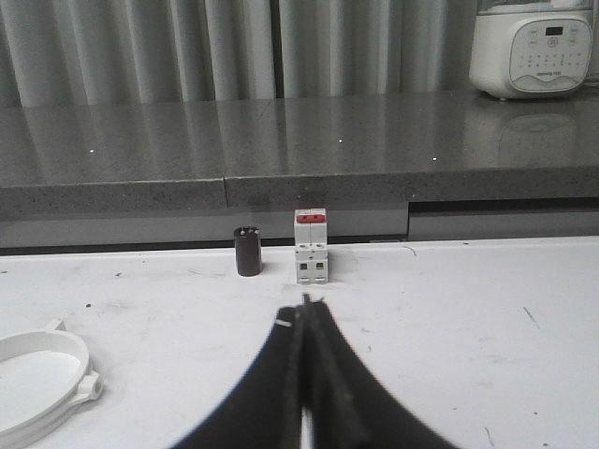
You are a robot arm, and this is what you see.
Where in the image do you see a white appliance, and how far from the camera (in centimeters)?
(533,47), 86.5 centimeters
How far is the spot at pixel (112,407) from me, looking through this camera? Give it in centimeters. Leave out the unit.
36.0
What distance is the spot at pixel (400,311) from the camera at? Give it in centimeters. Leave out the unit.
45.6
